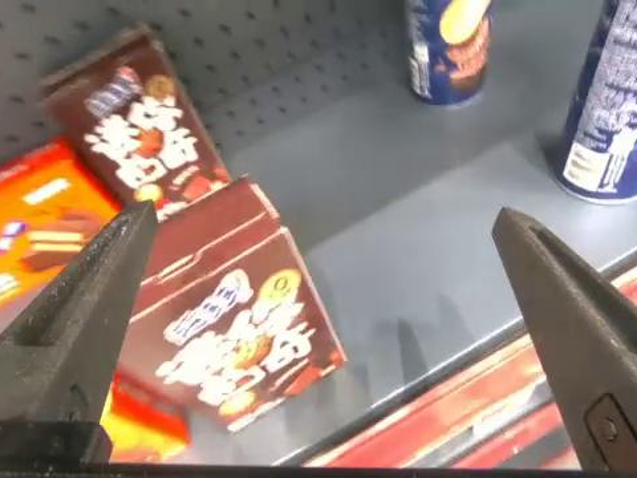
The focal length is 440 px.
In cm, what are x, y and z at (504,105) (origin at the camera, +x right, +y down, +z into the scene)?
(17.2, -12.3, 41.5)

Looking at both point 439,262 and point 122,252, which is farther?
point 439,262

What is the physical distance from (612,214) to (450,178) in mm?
117

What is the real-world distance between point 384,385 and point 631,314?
0.21 m

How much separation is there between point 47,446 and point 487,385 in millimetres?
281

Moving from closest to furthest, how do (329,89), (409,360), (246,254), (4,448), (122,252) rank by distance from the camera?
1. (4,448)
2. (122,252)
3. (246,254)
4. (409,360)
5. (329,89)

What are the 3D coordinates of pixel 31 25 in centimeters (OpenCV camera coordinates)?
(-20.9, -15.5, 30.4)

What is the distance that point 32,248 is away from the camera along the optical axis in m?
0.37

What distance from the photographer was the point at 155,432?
9.46 inches

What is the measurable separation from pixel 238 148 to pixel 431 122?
7.64 inches

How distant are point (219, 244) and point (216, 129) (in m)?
0.29

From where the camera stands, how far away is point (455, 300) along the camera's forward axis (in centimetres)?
30.8

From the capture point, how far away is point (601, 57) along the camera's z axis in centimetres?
26.8

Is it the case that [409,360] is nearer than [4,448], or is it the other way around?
[4,448]

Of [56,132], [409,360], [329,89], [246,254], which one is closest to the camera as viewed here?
[246,254]

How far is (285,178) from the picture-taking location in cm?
41.5

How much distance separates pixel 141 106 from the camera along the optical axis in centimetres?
33.2

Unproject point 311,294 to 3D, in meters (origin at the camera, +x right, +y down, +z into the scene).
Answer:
(-0.004, 0.027, 0.216)

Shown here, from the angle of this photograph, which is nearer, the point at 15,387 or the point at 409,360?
the point at 15,387

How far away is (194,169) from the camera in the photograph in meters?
0.39

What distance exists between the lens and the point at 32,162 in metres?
0.34

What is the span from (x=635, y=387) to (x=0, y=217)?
40.5 cm

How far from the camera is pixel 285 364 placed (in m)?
0.25
